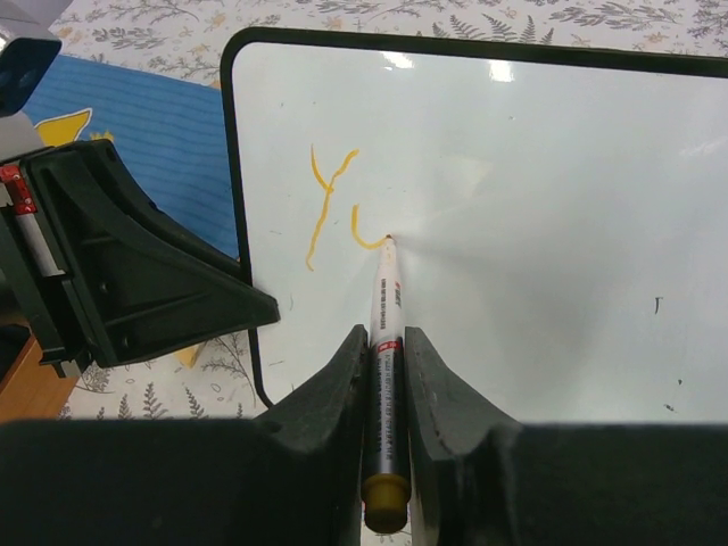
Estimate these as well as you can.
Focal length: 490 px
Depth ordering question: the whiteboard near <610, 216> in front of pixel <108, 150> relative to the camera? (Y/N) Y
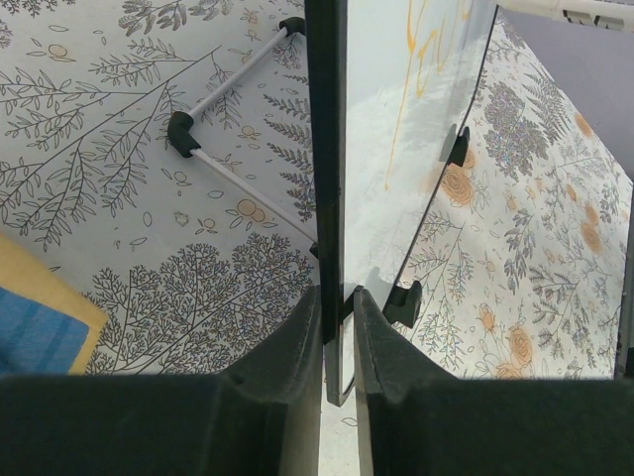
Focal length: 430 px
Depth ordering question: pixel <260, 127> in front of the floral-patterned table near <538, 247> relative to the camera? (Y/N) Y
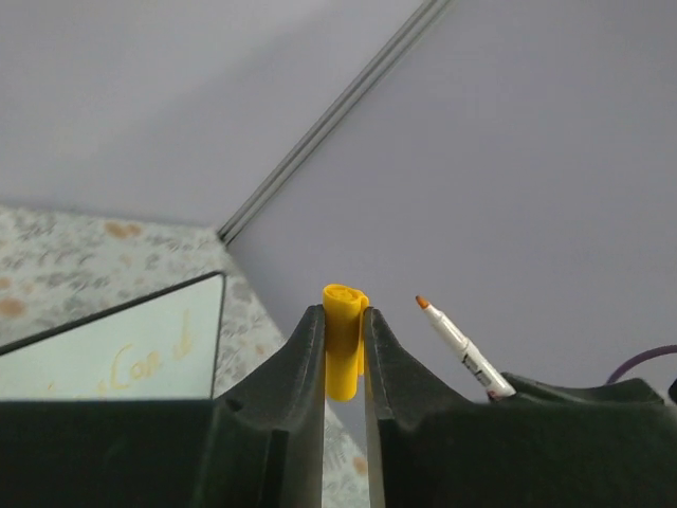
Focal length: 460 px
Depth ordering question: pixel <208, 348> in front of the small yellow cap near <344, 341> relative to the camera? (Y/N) N
